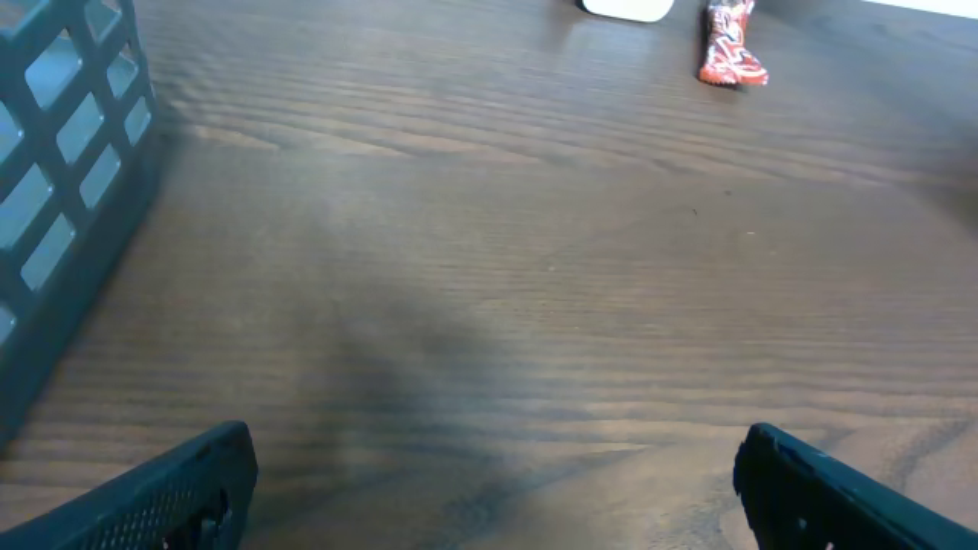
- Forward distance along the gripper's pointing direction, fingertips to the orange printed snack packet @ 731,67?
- 0.380 m
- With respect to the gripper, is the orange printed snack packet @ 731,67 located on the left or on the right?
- right
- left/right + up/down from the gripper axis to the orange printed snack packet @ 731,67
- right by 0.201 m, up by 0.047 m
